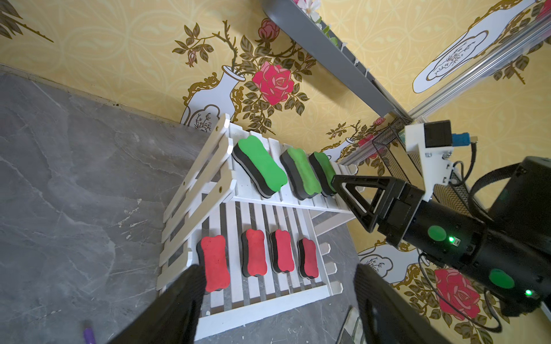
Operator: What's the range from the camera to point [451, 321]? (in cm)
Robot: 58.4 centimeters
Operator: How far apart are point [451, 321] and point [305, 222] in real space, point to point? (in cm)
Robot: 57.2 centimeters
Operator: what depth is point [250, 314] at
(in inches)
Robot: 11.0 inches
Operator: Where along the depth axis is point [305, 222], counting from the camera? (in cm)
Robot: 47.1 centimeters
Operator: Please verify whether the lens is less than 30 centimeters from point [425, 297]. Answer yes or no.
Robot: no
